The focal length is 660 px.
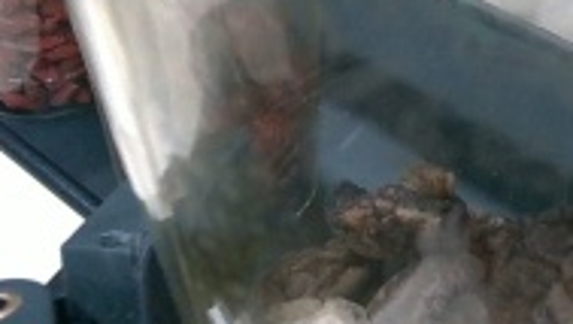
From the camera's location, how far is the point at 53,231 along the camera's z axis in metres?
0.24

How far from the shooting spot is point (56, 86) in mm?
258

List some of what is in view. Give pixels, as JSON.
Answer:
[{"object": "glass jar", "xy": [477, 219]}]

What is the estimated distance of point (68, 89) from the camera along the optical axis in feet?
0.85

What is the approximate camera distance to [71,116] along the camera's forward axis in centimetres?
26.7

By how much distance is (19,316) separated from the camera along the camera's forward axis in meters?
0.07
